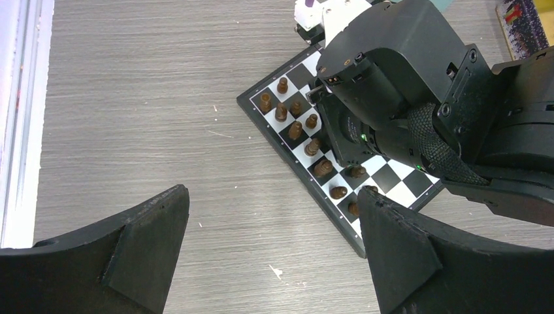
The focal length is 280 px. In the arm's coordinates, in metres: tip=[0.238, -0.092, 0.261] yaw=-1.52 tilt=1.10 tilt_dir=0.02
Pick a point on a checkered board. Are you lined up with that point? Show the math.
Checkered board: pixel (406, 186)
Where the gripper would land if it went straight down: (263, 212)
Gap right in the picture ≈ 0.198 m
Gap up in the picture ≈ 0.035 m
Picture right, in the arm's axes = (cos(yaw), sin(yaw)) = (cos(-1.52), sin(-1.52)) = (0.051, -0.999)
Picture up, in the arm's axes = (-sin(yaw), cos(yaw)) = (0.999, 0.051)
Move = gap right × picture right + gap up × picture up = 0.198 × (0.051, -0.999) + 0.035 × (0.999, 0.051) = (0.045, -0.196) m
Goal = tip + move = (0.238, -0.092) + (0.045, -0.196) = (0.283, -0.288) m
Length of the move = √(0.045² + (-0.196)²) = 0.201 m
Lined up (within 0.02 m)? 0.201 ≥ 0.02, so no
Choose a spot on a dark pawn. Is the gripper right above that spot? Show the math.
Dark pawn: pixel (281, 111)
Where the gripper would land if it went straight down: (263, 212)
Gap right in the picture ≈ 0.024 m
Gap up in the picture ≈ 0.132 m
Picture right, in the arm's axes = (cos(yaw), sin(yaw)) = (cos(-1.52), sin(-1.52)) = (0.051, -0.999)
Picture up, in the arm's axes = (-sin(yaw), cos(yaw)) = (0.999, 0.051)
Move = gap right × picture right + gap up × picture up = 0.024 × (0.051, -0.999) + 0.132 × (0.999, 0.051) = (0.133, -0.017) m
Goal = tip + move = (0.238, -0.092) + (0.133, -0.017) = (0.371, -0.109) m
Length of the move = √(0.133² + (-0.017)²) = 0.134 m
Lined up (within 0.02 m)? 0.134 ≥ 0.02, so no
